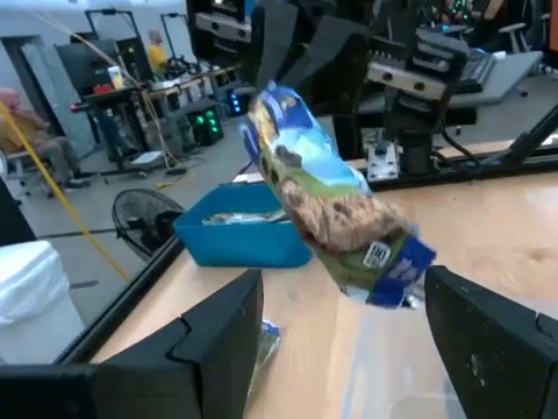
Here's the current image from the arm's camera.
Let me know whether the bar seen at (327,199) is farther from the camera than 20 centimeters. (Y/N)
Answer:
N
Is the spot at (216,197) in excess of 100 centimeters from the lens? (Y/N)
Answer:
N
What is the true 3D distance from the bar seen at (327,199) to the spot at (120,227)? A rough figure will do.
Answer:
210 centimeters
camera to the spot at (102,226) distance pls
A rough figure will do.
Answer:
331 centimeters
